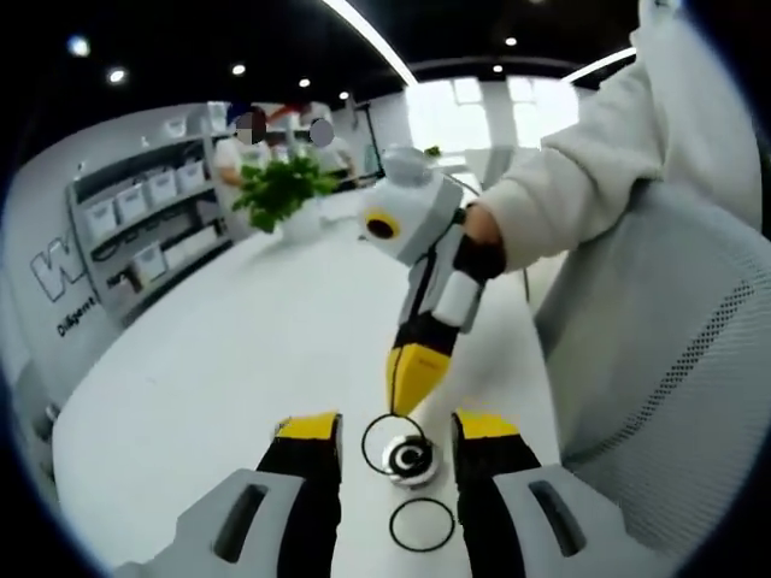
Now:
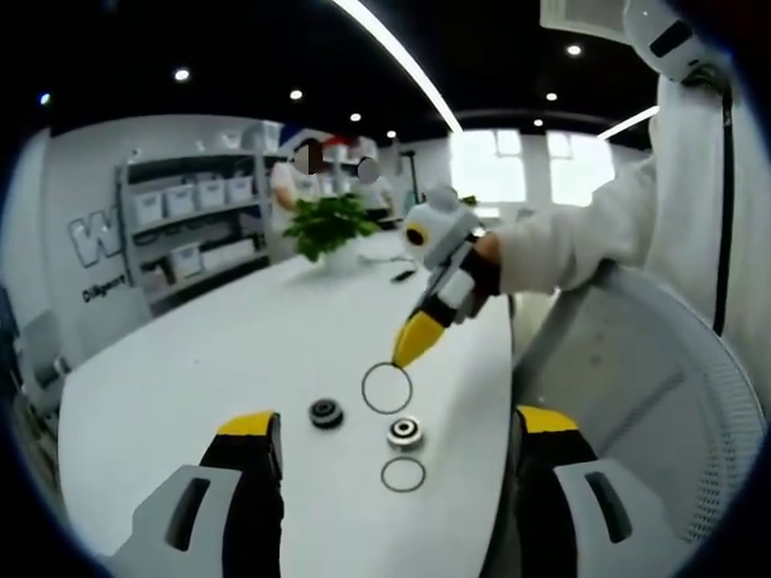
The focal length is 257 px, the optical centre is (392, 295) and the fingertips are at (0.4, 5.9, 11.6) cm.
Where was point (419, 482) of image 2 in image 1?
[446, 536]
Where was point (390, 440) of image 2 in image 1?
[392, 478]
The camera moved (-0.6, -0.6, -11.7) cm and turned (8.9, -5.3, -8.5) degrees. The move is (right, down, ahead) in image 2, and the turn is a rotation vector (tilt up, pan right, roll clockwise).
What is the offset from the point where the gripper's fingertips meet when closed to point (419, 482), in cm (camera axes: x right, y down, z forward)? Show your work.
In image 1: (446, 536)
Lens distortion: too large to triangulate
Estimated depth ≈ 20.0 cm
Right of the camera ≈ 2.7 cm
Down from the camera ≈ 18.2 cm
From the fingertips = (right, down, depth) - fingertips = (2.7, 18.2, 20.0) - (0.4, 5.9, 11.6) = (2.3, 12.3, 8.4) cm
Would closing now pinch that exact spot? no
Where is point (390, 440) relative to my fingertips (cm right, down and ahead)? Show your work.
In image 1: (392, 478)
Lens distortion: too large to triangulate
Estimated depth ≈ 24.0 cm
Right of the camera ≈ -0.1 cm
Down from the camera ≈ 15.3 cm
From the fingertips = (right, down, depth) - fingertips = (-0.1, 15.3, 24.0) - (0.4, 5.9, 11.6) = (-0.5, 9.4, 12.4) cm
Would closing now pinch that exact spot? no
